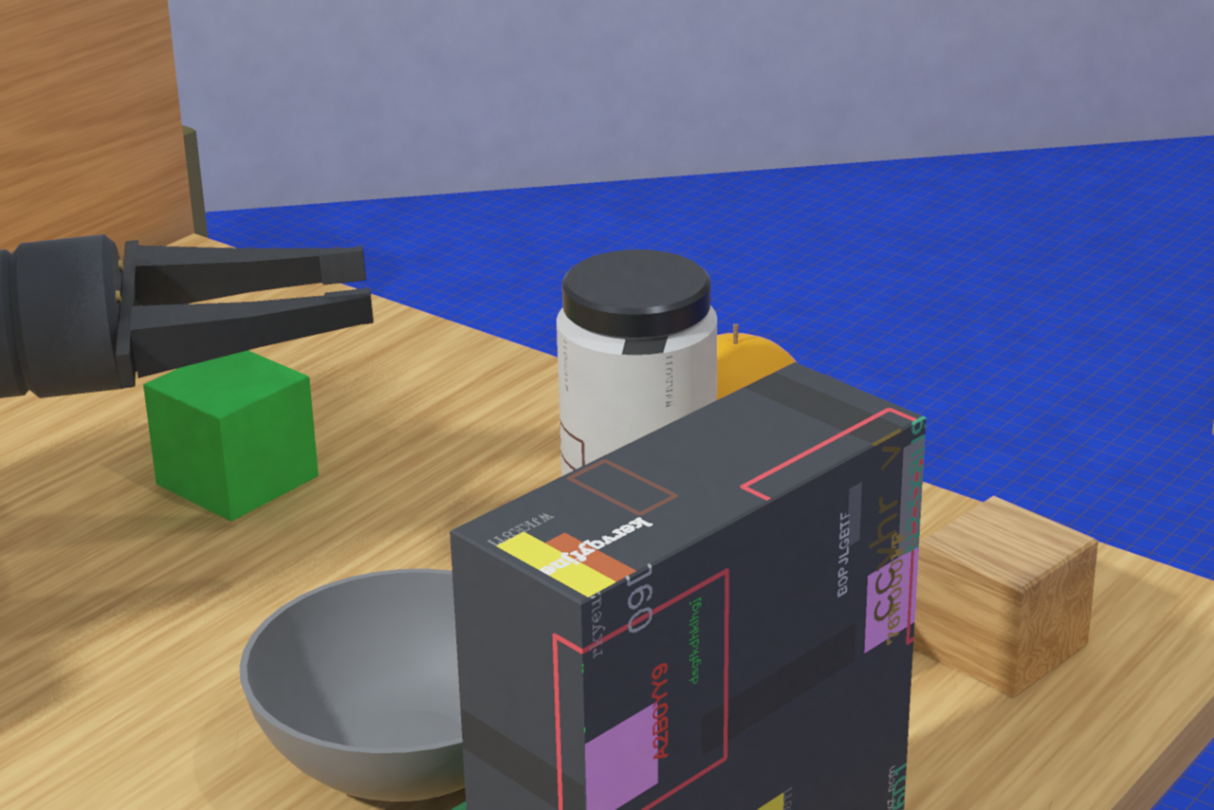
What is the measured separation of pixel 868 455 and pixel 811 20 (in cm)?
301.6

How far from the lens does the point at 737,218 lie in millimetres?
3597

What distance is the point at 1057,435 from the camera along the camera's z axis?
2939mm

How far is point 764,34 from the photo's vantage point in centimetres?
366.9

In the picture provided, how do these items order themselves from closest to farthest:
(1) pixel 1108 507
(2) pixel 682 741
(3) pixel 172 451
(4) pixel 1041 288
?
(2) pixel 682 741 → (3) pixel 172 451 → (1) pixel 1108 507 → (4) pixel 1041 288

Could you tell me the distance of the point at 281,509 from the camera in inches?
43.12

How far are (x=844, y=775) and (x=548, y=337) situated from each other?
2451mm

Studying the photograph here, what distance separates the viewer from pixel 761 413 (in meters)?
0.757

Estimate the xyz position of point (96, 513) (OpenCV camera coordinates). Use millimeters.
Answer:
(-252, 54, 1095)

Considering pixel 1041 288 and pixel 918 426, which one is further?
pixel 1041 288

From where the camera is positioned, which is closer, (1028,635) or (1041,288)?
(1028,635)

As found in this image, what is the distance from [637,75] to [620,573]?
3058 mm

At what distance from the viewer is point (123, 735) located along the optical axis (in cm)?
93.3

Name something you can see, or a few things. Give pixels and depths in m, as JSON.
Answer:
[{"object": "cube", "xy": [231, 432], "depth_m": 1.067}, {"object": "bowl", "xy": [363, 685], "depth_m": 0.944}]

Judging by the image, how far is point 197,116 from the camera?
141.10 inches

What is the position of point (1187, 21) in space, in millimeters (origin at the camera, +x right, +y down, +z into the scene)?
(989, -653, 3775)

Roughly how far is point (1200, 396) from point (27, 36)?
2106mm

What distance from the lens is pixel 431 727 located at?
92.8cm
